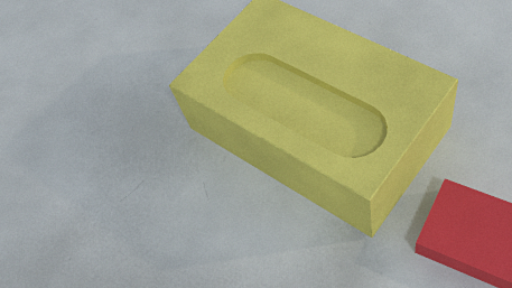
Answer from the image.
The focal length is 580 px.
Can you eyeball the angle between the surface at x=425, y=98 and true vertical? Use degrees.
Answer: ~90°
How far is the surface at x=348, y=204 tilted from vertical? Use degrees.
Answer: ~0°
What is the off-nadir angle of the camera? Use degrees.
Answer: ~35°
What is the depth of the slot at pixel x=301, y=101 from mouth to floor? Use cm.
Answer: ~0.5 cm
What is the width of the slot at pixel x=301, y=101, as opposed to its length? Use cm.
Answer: ~2.8 cm
